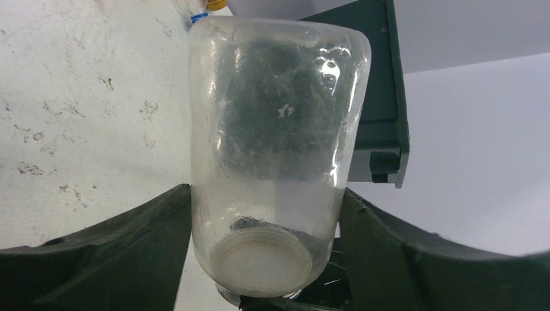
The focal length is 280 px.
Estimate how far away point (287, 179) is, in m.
0.119
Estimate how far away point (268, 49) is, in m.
0.104
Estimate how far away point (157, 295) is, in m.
0.096
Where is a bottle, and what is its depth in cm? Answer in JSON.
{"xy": [279, 70], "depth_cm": 10.6}
